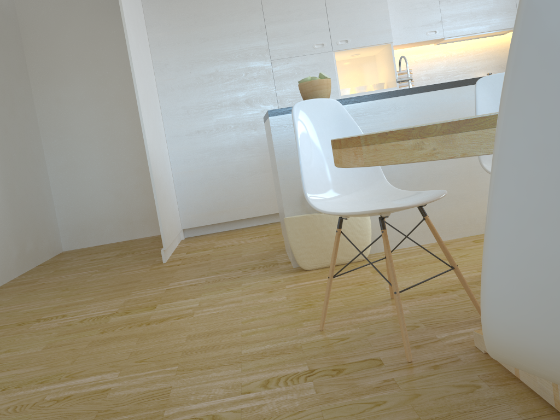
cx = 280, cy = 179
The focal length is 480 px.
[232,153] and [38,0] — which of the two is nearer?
[232,153]

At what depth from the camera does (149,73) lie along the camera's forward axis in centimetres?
425

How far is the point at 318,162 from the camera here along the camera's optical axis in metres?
1.90

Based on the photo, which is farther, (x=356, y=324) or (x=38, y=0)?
(x=38, y=0)

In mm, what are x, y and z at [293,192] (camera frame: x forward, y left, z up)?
(2873, -80, -79)

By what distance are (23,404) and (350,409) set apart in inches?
44.6

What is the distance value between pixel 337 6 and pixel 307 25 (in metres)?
0.34

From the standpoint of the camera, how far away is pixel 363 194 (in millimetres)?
1958

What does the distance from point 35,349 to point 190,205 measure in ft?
8.15

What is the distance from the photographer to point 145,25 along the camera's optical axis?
445 centimetres

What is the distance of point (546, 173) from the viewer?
36cm

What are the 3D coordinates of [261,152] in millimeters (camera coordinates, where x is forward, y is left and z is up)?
(4641, 181, 255)

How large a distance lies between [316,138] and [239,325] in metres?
0.87

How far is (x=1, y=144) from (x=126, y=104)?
130 cm

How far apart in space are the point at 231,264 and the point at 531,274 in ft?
9.69

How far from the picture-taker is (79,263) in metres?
4.26

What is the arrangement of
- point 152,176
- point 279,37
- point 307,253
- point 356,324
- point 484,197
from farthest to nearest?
1. point 279,37
2. point 152,176
3. point 484,197
4. point 307,253
5. point 356,324

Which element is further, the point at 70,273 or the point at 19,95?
the point at 19,95

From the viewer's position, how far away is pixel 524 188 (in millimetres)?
378

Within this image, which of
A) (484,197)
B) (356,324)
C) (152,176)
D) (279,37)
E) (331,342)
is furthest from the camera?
(279,37)

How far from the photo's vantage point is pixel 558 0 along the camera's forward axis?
1.04 ft

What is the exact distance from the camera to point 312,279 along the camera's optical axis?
2.60 metres

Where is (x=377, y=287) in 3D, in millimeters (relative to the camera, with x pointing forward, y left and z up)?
(2282, -458, -511)
